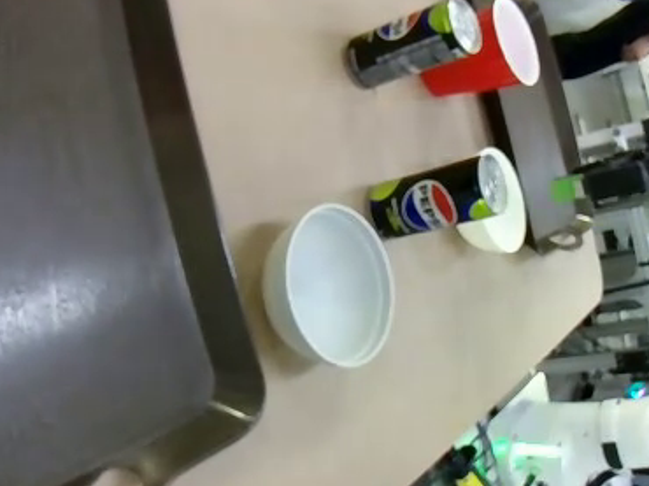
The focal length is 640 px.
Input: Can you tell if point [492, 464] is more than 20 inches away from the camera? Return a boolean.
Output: true
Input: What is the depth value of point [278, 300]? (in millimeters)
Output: approximately 419 millimeters
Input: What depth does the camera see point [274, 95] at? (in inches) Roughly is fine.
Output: approximately 19 inches
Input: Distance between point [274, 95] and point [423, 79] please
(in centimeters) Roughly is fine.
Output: approximately 21 centimeters
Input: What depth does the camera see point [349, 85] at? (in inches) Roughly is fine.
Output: approximately 22 inches
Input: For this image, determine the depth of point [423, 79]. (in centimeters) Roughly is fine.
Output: approximately 64 centimeters
